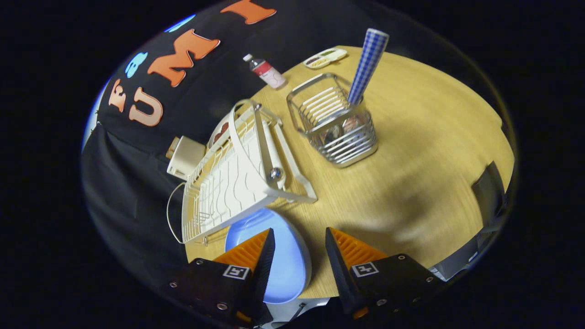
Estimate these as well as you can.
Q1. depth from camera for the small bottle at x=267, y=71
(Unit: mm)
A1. 339mm or so.

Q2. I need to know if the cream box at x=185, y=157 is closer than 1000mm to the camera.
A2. yes

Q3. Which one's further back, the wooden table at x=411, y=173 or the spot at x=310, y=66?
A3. The farther one is the spot at x=310, y=66.

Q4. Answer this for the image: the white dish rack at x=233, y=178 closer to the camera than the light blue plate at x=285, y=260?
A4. no

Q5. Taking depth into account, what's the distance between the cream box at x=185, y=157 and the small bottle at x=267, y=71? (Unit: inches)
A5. That's roughly 20.0in.

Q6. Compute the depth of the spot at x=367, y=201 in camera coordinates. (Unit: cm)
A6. I'd say 16.1cm.

